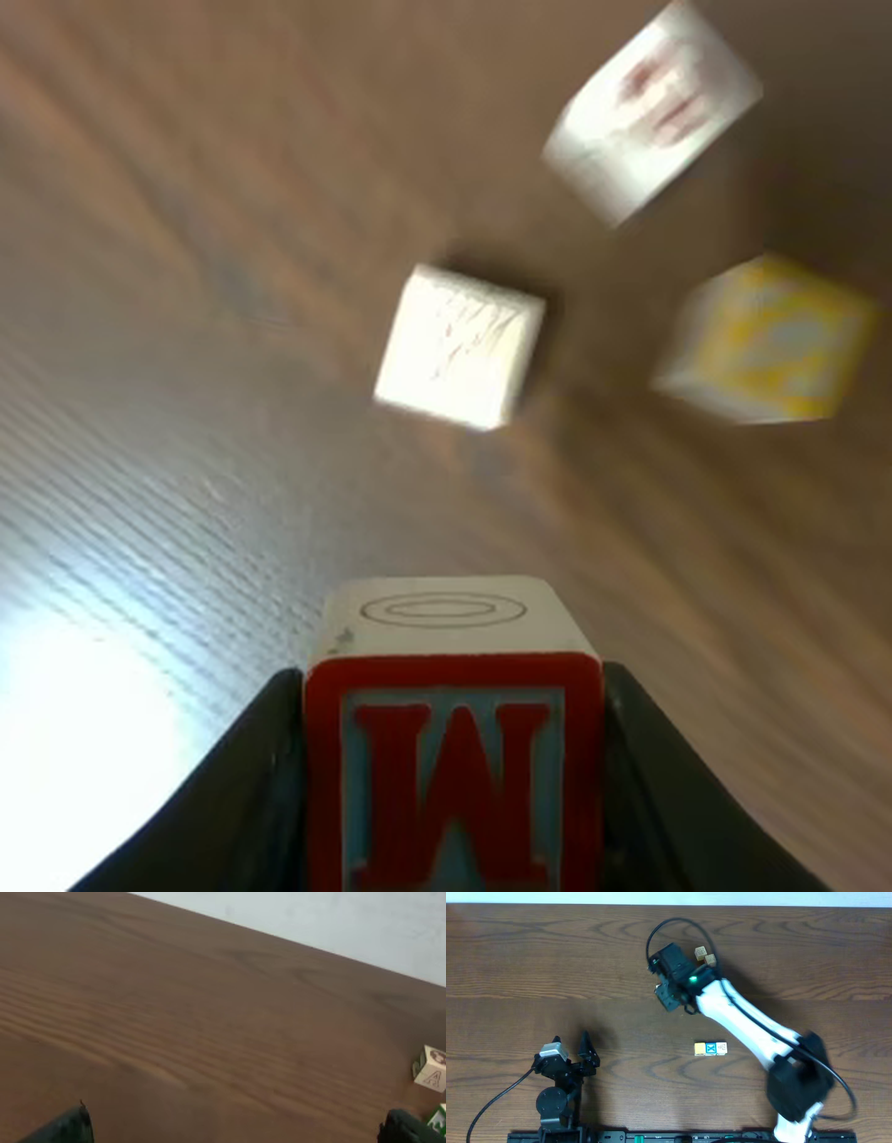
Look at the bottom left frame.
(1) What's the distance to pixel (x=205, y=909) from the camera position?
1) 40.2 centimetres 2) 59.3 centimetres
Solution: 2
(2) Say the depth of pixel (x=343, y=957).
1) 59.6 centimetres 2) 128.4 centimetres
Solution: 1
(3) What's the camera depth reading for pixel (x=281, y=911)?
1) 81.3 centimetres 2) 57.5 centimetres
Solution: 2
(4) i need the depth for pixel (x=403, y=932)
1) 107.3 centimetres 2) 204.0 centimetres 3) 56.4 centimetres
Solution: 3
